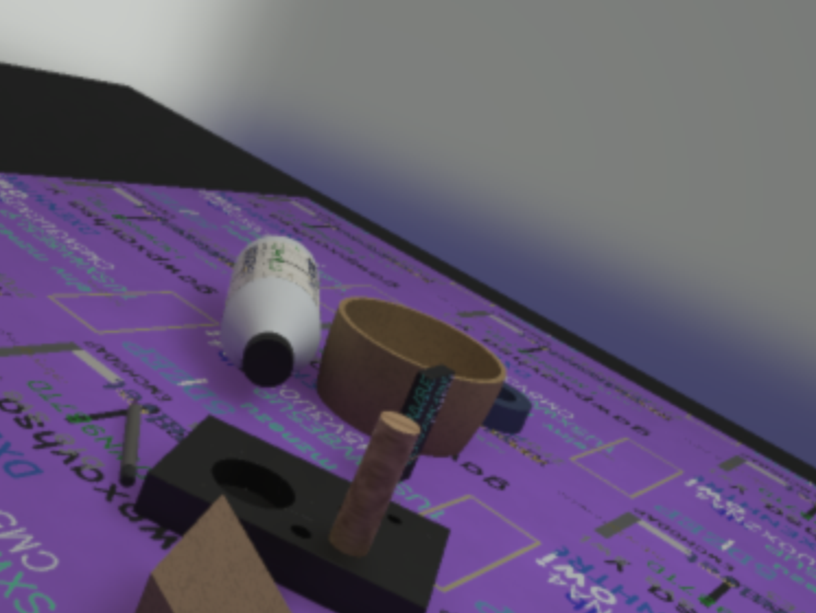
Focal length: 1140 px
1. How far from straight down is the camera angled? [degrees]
75
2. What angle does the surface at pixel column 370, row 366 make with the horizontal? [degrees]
88
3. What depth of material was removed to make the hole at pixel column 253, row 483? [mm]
15
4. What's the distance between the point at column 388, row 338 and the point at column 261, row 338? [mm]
155
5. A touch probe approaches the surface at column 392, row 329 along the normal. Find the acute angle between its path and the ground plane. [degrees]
3
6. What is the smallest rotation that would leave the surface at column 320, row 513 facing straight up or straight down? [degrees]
1
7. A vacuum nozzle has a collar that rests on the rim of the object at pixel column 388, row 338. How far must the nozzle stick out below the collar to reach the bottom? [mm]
54
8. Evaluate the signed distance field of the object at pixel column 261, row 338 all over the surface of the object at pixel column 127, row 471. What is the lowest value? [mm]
70
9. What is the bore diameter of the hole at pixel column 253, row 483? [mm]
42
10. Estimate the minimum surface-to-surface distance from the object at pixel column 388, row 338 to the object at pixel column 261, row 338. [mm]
6
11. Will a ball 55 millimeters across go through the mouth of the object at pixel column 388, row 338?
yes
